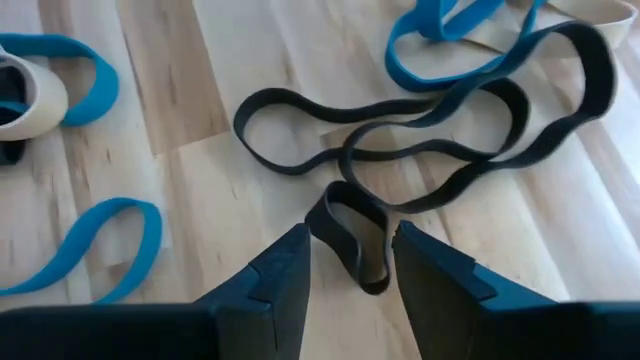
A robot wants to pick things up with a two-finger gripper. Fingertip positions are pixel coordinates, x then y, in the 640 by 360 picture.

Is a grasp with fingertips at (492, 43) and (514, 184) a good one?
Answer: Yes

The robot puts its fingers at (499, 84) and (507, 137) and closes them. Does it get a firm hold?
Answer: No

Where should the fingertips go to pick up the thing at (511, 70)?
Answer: [[414, 100], [499, 197]]

